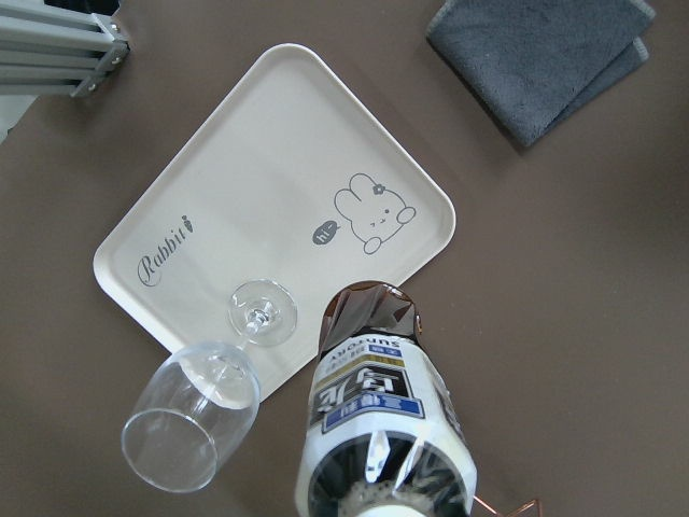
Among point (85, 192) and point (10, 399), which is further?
point (10, 399)

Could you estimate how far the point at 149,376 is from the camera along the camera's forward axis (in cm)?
53.8

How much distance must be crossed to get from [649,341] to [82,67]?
54.2cm

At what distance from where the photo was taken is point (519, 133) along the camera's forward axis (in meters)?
0.392

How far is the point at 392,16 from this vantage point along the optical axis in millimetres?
395

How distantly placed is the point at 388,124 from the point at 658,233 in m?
0.244

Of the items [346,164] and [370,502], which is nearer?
[370,502]

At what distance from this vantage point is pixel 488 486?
1.706 ft

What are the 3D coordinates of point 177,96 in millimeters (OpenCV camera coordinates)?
(-148, -141, 438)

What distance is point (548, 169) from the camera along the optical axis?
0.414m

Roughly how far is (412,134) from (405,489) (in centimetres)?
32.8

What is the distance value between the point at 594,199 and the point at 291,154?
26.1 centimetres

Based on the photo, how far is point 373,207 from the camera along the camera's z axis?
1.452 ft

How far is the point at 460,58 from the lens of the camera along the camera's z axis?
38.7cm

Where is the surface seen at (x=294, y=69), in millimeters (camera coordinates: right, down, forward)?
(-43, -157, 416)

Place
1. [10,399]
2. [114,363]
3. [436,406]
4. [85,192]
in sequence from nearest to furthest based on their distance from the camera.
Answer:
1. [436,406]
2. [85,192]
3. [114,363]
4. [10,399]

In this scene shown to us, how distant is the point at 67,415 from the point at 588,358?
1.847ft

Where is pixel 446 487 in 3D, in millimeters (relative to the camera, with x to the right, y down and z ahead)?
(30, 68, 147)

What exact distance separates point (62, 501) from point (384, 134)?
1.950 ft

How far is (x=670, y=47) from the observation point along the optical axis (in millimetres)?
374

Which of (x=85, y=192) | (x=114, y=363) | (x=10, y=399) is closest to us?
(x=85, y=192)

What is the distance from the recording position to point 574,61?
38.1cm

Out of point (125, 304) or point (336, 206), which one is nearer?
point (336, 206)
